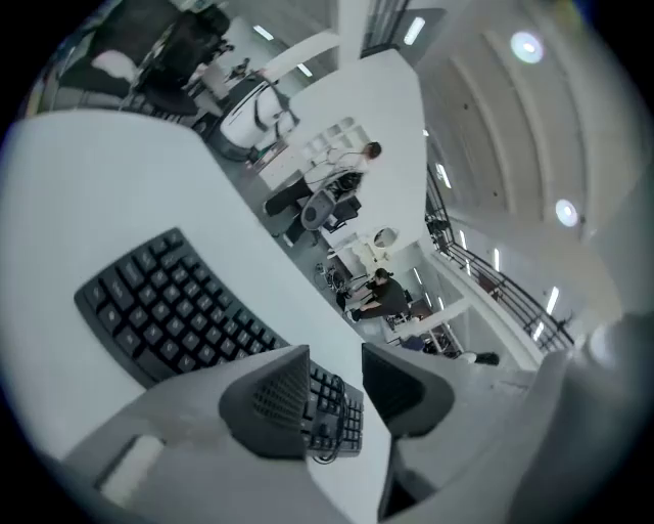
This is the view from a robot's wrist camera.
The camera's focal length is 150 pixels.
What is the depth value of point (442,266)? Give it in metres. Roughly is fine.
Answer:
3.9 m
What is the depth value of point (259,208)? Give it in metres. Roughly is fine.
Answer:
1.8 m
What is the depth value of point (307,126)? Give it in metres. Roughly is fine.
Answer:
2.1 m
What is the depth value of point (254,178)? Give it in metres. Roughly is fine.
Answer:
2.0 m
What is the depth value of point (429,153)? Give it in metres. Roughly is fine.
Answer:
4.8 m
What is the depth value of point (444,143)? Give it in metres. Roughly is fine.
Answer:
4.2 m
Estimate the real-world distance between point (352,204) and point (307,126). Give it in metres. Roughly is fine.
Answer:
1.6 m
